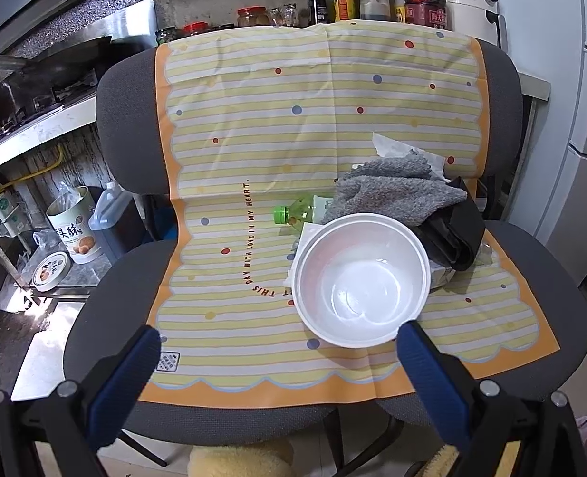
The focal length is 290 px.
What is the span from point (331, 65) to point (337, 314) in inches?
13.91

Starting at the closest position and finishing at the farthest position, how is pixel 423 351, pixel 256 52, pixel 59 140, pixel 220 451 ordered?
pixel 423 351 → pixel 220 451 → pixel 256 52 → pixel 59 140

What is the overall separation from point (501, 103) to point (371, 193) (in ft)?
1.177

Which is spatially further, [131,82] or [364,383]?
[131,82]

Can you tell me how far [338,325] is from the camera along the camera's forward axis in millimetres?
304

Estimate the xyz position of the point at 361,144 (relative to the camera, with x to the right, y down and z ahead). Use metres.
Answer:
(0.108, -0.148, 0.438)

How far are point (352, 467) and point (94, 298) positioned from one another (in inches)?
21.30

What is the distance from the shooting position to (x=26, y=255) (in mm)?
1094

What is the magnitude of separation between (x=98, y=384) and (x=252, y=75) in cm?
45.5

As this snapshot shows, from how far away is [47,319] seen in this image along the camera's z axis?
933mm

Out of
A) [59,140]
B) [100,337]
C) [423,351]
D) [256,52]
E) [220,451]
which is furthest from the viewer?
[59,140]

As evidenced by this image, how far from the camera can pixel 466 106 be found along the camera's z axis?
16.20 inches

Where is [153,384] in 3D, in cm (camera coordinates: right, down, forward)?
(-16.7, 17.6, 29.2)

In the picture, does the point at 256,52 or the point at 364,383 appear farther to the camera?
the point at 256,52

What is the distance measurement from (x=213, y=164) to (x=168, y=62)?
203 mm

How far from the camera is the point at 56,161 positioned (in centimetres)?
91.4

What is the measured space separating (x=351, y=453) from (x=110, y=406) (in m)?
0.726

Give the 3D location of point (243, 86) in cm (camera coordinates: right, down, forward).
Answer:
(-7.6, -24.0, 41.4)

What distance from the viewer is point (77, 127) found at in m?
0.478

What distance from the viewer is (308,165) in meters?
0.462

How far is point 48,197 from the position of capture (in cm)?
102.9

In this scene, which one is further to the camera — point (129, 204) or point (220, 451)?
point (129, 204)

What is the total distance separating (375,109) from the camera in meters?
0.412
